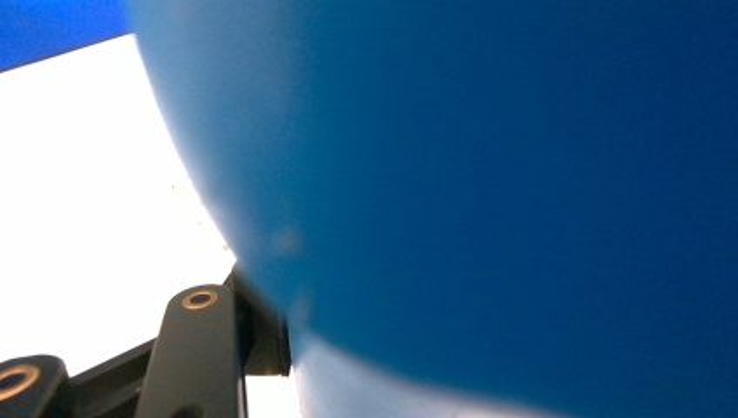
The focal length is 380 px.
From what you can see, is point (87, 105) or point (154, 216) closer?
point (154, 216)

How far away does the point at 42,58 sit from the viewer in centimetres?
29.1

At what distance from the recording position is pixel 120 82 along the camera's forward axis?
276 mm

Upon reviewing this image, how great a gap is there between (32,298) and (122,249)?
0.038 metres

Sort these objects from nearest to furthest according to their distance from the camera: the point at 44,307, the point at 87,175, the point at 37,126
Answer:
the point at 44,307
the point at 87,175
the point at 37,126

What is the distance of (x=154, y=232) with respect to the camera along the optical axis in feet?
0.621

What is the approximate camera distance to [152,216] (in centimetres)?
19.6

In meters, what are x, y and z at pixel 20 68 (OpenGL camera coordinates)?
(-0.263, 0.105, -0.284)

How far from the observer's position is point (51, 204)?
0.199m

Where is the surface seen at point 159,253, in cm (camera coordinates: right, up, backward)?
(-10.1, -2.2, -18.1)

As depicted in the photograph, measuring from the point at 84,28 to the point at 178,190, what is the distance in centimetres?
20.3

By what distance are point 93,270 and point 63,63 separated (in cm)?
21.4

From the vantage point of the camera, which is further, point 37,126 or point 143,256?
point 37,126

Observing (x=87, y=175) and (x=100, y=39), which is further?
(x=100, y=39)

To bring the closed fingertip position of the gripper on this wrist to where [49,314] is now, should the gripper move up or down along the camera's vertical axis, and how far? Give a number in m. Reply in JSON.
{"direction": "down", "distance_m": 0.038}

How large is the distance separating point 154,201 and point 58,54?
19.9cm

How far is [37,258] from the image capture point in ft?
0.581

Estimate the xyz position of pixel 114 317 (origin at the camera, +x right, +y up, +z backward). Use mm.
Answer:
(-108, -46, -159)

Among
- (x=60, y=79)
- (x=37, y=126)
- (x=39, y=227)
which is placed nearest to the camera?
(x=39, y=227)

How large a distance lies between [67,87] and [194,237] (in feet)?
0.602

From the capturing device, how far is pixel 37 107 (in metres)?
0.254

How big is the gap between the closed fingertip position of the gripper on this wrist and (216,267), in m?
0.106

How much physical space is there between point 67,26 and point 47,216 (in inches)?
7.39

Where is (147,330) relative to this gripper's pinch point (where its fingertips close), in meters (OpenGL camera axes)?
(-0.101, -0.044, -0.044)

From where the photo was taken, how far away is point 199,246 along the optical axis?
0.607ft

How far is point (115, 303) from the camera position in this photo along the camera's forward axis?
164mm
